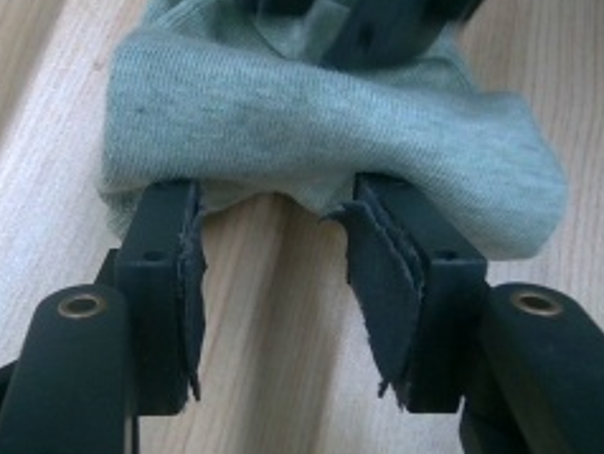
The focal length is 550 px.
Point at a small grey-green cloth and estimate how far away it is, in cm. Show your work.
Pixel: (232, 117)
Endpoints: (111, 80), (526, 106)
Apparent size = √((526 − 111)² + (106 − 80)²) = 416 px
Actual size ≈ 6.8 cm
Depth = focal length × actual size / apparent size = 550 × 6.8 / 416 = 9.0 cm
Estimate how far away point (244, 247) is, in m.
0.126
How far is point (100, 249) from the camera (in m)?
0.126
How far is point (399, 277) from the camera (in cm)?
7.9
